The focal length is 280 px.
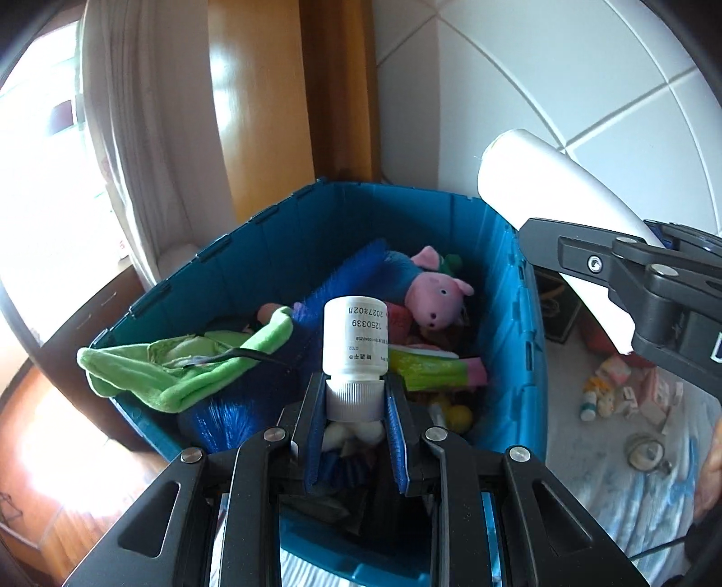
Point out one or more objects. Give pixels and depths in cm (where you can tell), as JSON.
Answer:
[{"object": "pink pig plush", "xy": [433, 294], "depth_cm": 38.3}, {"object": "little vial", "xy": [588, 402]}, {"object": "small white bottle", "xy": [355, 337], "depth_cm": 10.8}, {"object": "round mirror", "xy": [645, 452]}, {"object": "blue brush", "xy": [343, 280], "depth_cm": 28.8}, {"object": "open blue crate", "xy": [519, 316], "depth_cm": 21.2}]

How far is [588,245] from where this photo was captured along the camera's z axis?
0.212 feet

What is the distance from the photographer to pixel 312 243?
0.527 meters

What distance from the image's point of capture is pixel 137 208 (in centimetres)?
72.8

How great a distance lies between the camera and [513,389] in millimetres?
168

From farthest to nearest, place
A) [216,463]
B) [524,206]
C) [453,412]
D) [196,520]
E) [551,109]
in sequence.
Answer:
[551,109], [453,412], [524,206], [216,463], [196,520]

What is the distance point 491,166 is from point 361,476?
235mm

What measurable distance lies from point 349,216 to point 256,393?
1.635 feet

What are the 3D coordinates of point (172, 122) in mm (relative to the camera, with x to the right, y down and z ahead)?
(-790, -794, 790)

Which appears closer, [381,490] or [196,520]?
[196,520]

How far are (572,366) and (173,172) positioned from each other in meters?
1.584

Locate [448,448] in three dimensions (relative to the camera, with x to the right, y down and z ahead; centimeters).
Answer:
(2.6, 4.0, 7.0)

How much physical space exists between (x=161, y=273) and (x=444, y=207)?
105.6 centimetres

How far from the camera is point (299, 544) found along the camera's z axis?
12.9 centimetres

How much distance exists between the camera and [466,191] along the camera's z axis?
569mm

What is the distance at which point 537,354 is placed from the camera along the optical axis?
0.577 ft

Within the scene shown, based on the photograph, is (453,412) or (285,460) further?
(453,412)

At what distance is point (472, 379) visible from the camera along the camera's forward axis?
0.776 feet
